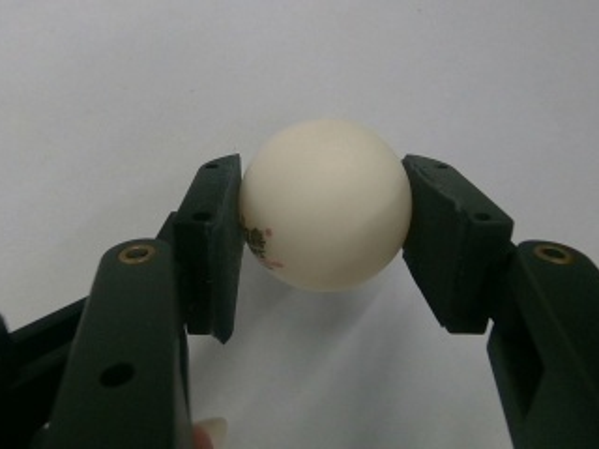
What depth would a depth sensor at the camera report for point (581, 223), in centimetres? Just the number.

15.0

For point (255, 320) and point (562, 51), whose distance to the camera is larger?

point (562, 51)

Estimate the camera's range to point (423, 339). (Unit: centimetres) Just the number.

12.5

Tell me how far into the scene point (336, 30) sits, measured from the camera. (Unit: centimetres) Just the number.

16.4

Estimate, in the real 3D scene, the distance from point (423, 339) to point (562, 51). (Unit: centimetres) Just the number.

14.8

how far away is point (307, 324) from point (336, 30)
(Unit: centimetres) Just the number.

11.7

